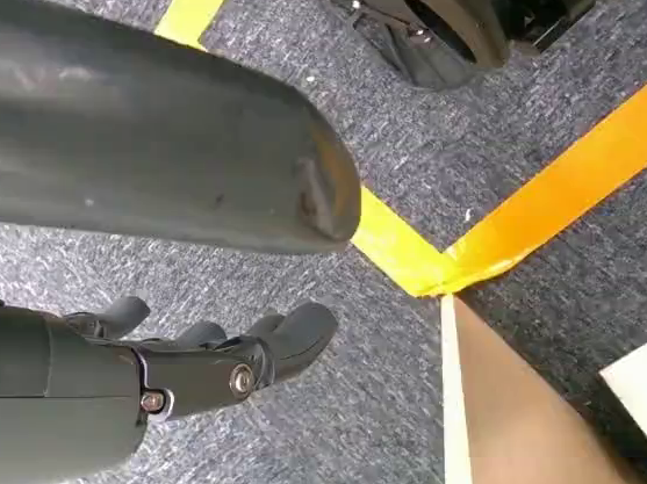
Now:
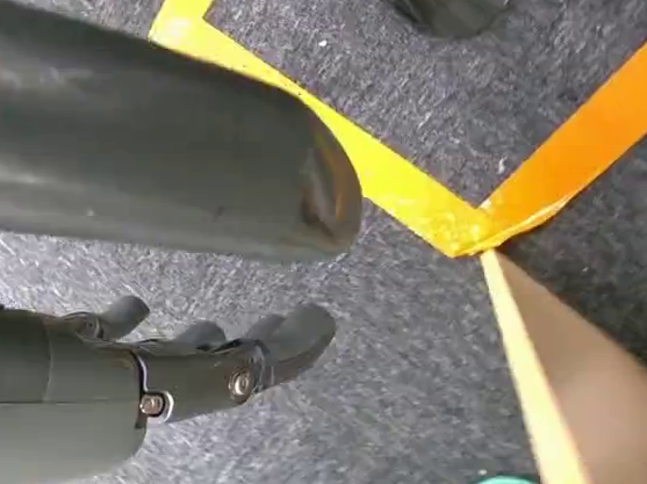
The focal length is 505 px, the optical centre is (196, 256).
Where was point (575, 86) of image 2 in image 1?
[541, 148]
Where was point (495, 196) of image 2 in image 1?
[459, 243]
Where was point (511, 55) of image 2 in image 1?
[486, 111]
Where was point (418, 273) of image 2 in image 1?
[382, 309]
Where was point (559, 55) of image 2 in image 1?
[529, 117]
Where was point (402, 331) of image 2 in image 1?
[362, 362]
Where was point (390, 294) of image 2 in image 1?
[354, 326]
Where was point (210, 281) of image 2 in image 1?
[183, 296]
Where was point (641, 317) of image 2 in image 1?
[583, 371]
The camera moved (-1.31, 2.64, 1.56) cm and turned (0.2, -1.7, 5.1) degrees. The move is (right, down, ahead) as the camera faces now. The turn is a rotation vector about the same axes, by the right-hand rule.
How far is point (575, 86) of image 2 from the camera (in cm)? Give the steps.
Same point in image 1: (541, 148)
Lens distortion: small
With the camera's turn undone = (541, 148) rotated by (-0.2, 1.7, -5.1) degrees = (552, 116)
Shift in y = 116 − 86 = 30 px
Pixels from centre = 116 − 256 = -140 px
Depth = (focal length × move down − pixels from centre × move ahead) ÷ shift = (505 × 2.64 − (-140) × 1.56) ÷ 30 = (1333.2 − (-218.4)) ÷ 30 = 1551.6 ÷ 30 = 51.7 cm
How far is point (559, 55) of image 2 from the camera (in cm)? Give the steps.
Same point in image 1: (529, 117)
Lens distortion: small
With the camera's turn undone = (529, 117) rotated by (-0.2, 1.7, -5.1) degrees = (537, 86)
Shift in y = 86 − 55 = 31 px
Pixels from centre = 86 − 256 = -170 px
Depth = (focal length × move down − pixels from centre × move ahead) ÷ shift = (505 × 2.64 − (-170) × 1.56) ÷ 31 = (1333.2 − (-265.2)) ÷ 31 = 1598.4 ÷ 31 = 51.6 cm
